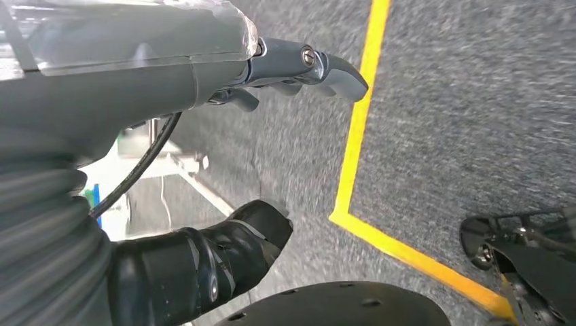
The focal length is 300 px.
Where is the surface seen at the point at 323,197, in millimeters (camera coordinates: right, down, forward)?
(47, 43, 398)

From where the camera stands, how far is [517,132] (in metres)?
0.24

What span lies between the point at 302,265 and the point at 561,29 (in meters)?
0.39

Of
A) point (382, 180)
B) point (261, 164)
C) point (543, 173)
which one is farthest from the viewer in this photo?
point (261, 164)

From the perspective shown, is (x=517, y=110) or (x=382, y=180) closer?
(x=517, y=110)

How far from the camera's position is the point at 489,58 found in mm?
242

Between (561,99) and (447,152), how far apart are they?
89 mm

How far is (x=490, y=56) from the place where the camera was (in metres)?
0.24

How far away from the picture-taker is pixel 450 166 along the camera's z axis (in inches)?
10.94

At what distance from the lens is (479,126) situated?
0.26m

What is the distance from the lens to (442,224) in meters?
0.29

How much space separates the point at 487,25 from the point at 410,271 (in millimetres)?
249

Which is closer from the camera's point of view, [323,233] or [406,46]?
[406,46]

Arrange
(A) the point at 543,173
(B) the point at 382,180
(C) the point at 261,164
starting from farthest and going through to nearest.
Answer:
(C) the point at 261,164 → (B) the point at 382,180 → (A) the point at 543,173

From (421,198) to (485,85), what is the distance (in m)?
0.12

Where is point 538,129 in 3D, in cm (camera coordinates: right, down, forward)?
(19.5, -2.8, 22.8)

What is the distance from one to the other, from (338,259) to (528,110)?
0.27 meters

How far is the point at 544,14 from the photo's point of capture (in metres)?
0.21

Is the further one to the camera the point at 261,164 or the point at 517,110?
the point at 261,164

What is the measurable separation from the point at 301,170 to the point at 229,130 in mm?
179

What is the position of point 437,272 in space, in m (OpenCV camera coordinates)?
(0.155, 0.112, 0.305)

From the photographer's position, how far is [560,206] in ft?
0.74

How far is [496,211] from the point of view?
0.843 ft
